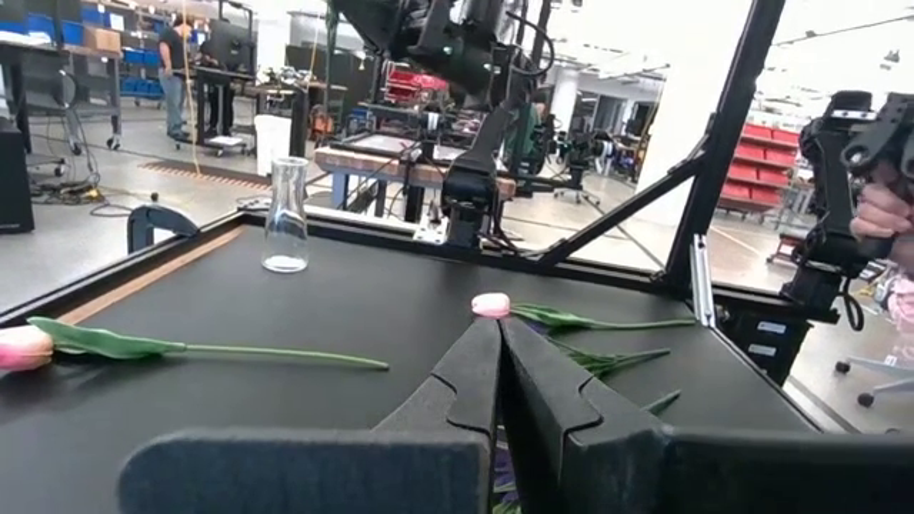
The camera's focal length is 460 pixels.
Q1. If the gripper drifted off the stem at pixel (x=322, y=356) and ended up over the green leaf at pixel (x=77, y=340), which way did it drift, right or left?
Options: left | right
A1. left

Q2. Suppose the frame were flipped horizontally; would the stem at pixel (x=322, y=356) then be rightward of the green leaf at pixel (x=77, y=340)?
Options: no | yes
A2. no

